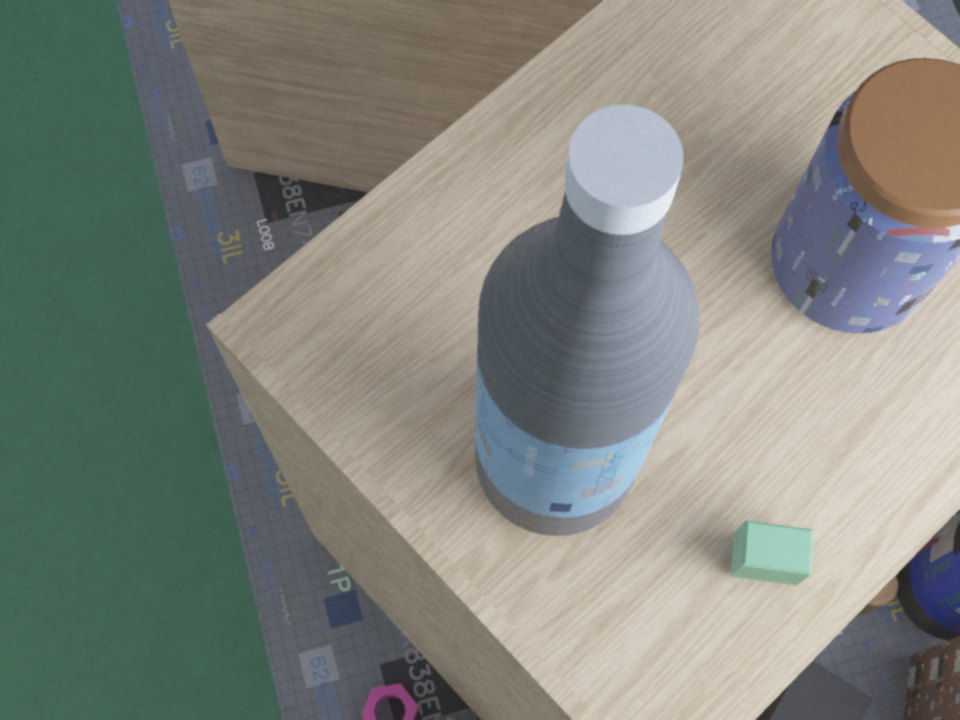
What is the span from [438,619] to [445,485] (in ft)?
0.53

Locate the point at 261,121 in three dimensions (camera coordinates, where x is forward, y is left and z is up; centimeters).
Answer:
(113.5, 18.2, 19.9)

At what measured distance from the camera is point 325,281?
2.195 ft

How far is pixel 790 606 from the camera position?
0.62 m

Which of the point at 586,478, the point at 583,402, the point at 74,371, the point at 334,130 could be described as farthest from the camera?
the point at 74,371

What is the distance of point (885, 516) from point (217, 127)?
0.72 meters

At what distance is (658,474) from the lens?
63.8cm

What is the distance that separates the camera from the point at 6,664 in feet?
5.53

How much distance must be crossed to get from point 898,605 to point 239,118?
0.68 meters

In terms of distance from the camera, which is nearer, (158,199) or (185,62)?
(185,62)

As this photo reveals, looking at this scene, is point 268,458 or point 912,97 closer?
point 912,97

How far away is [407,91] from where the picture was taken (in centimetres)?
104.0

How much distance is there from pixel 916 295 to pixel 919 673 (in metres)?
0.54

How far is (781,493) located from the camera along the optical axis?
63.6 centimetres

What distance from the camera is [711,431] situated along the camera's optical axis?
645mm

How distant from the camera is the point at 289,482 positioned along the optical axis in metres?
0.94

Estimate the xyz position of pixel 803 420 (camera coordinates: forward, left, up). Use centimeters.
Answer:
(64.8, -15.4, -2.9)

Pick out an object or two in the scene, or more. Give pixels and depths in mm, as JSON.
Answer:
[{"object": "jar", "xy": [877, 202], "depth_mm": 547}, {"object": "bottle", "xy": [585, 332], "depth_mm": 422}]
